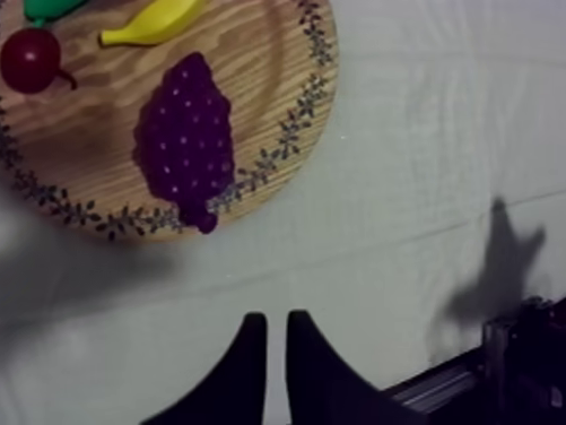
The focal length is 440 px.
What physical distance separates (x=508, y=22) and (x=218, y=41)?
399 mm

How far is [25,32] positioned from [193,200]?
0.635ft

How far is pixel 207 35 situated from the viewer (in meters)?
0.356

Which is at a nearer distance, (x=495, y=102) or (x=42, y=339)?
(x=42, y=339)

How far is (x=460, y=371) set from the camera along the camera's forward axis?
0.488 m

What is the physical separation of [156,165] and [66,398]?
0.231m

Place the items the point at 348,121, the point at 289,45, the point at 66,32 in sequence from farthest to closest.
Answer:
the point at 348,121 > the point at 289,45 > the point at 66,32

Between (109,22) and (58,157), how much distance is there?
0.123 m

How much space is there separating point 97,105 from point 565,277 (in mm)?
652

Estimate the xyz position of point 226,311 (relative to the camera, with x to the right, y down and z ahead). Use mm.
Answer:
(-51, 89, 387)

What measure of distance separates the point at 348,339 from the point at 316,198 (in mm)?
149

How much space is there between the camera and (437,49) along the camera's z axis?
1.481ft

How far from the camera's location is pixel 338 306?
424mm

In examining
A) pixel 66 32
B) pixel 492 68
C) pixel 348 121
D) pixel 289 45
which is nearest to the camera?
pixel 66 32

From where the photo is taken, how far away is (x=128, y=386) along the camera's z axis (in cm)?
36.0

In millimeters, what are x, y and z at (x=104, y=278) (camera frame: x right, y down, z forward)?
(-152, 57, 349)

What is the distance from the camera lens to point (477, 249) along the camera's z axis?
0.483m

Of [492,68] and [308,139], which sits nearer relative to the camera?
[308,139]

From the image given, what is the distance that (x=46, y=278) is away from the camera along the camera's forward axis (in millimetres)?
331

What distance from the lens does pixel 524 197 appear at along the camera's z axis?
0.509m

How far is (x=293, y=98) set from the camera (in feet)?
1.219

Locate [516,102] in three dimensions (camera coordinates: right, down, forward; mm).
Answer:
(306, -144, 499)

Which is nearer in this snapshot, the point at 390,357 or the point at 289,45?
the point at 289,45
